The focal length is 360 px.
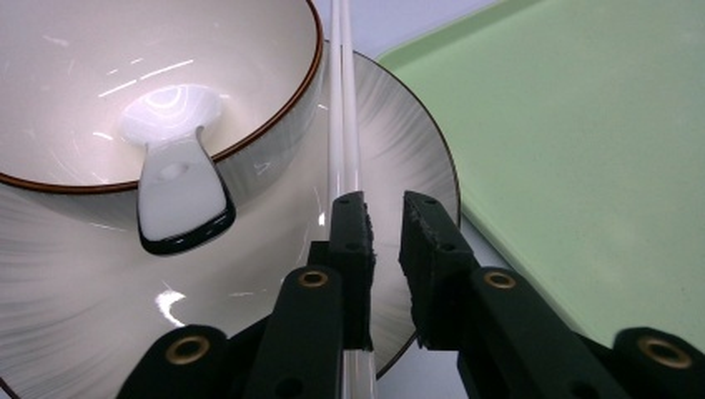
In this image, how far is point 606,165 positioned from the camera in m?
0.193

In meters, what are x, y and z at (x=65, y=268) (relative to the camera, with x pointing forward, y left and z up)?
(0.139, 0.112, -0.027)

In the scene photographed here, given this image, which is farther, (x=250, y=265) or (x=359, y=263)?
(x=250, y=265)

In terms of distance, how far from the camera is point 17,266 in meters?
0.130

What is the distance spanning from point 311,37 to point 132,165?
93 mm

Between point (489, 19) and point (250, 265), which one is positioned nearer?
point (250, 265)

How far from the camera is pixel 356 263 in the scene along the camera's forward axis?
7.4 cm

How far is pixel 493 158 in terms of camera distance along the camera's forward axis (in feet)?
0.629

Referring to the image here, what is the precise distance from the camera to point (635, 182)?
18.9 cm

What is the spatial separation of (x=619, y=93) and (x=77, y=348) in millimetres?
301

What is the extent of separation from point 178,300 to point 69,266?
0.044m

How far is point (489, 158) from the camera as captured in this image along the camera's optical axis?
0.629 ft

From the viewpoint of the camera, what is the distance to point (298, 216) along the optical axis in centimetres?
16.4

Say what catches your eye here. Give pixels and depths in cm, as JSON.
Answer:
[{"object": "green tray", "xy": [582, 123], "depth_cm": 20.7}, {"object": "white plate", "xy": [391, 123], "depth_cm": 17.5}, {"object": "white spoon", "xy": [178, 188], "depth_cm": 7.3}, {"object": "white bowl", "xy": [123, 75], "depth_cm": 15.6}]

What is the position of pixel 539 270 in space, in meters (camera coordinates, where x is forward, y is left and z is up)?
(0.163, -0.085, -0.032)

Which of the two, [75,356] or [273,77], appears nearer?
[75,356]

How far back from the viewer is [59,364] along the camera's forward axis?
11.7cm

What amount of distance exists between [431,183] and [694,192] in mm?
149
